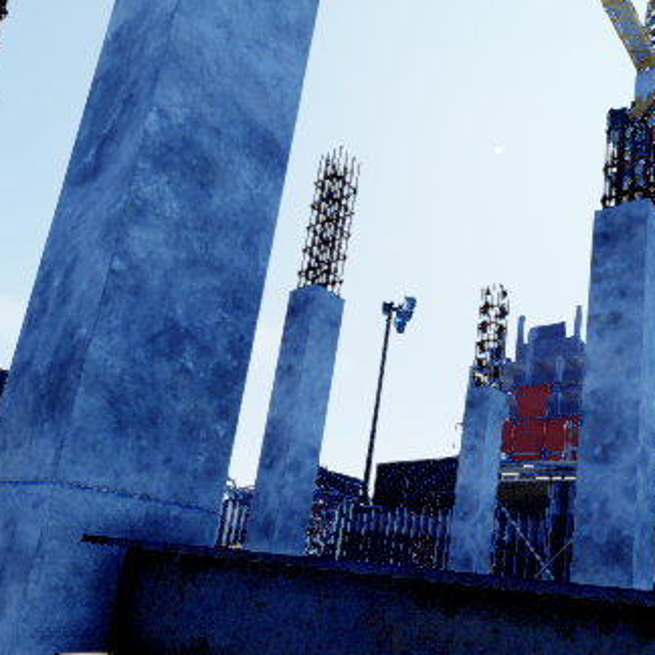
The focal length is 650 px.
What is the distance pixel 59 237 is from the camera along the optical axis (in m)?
2.79

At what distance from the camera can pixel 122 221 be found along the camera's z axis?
2.43m

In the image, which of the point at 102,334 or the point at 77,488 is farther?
the point at 102,334

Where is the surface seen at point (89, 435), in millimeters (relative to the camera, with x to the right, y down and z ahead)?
(-739, 369, 2206)

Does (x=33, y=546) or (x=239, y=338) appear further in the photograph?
(x=239, y=338)

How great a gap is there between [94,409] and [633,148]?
265 inches

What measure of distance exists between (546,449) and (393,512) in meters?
41.6

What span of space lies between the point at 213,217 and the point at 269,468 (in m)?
7.09

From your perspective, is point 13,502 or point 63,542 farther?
point 13,502

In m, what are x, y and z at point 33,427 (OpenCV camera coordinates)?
(-0.96, 0.36, 2.35)

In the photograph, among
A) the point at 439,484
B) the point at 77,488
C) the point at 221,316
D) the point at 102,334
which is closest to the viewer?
the point at 77,488

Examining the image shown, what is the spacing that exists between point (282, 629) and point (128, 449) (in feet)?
3.11

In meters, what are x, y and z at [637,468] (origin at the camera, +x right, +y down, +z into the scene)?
(2.91, 1.32, 5.56)

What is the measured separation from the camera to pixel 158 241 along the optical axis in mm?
2512

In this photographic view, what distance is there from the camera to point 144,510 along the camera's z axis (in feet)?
7.46

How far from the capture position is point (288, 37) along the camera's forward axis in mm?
3144

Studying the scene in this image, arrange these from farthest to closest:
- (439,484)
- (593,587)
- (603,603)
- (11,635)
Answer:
(439,484), (11,635), (603,603), (593,587)

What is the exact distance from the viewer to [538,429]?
6710 cm

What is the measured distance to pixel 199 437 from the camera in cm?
247

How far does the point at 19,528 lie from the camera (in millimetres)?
2159

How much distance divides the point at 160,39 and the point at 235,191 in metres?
0.57

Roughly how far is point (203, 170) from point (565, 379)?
77.2 m

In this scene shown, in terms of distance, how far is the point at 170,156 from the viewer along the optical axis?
2.61 meters
